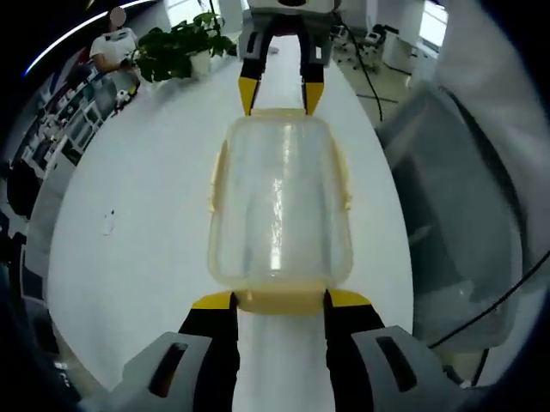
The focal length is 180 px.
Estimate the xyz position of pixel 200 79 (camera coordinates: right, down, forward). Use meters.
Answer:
(-0.290, -0.466, 0.501)

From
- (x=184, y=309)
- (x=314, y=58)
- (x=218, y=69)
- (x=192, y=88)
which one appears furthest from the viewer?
(x=218, y=69)

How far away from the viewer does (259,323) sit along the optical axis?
20.1 cm

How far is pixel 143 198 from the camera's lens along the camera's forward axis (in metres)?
0.298

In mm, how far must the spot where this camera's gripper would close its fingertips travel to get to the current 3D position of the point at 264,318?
125

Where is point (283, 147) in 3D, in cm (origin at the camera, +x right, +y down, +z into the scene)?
(0.4, -6.4, 19.0)

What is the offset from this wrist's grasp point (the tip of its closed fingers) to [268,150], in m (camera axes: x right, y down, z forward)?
(-0.009, -0.111, 0.065)

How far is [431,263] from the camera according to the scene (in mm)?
205

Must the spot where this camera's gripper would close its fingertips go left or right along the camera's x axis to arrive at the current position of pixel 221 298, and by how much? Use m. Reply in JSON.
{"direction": "left", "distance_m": 0.031}

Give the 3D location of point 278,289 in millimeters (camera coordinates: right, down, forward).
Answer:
(-1, 56, 115)

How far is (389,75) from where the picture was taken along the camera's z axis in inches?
77.69

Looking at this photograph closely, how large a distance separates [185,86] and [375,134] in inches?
26.18

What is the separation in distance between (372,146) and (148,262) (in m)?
0.470

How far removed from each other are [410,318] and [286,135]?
0.311 meters

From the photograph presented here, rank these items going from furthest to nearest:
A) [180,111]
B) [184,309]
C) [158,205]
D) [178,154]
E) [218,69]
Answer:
[218,69]
[180,111]
[178,154]
[158,205]
[184,309]

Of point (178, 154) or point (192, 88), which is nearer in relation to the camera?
point (178, 154)

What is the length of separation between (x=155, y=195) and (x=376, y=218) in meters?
0.398

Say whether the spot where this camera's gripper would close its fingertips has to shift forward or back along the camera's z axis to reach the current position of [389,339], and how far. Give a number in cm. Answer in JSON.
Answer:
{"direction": "back", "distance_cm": 7.8}

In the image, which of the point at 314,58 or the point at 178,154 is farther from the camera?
the point at 178,154

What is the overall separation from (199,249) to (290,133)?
0.674ft

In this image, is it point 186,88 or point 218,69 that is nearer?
point 186,88

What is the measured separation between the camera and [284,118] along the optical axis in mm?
193

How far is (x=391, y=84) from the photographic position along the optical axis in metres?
1.832

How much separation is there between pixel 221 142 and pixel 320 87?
0.242m

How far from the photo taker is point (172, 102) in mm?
461

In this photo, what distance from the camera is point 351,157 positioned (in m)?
0.306

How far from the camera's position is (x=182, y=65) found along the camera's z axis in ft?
1.391
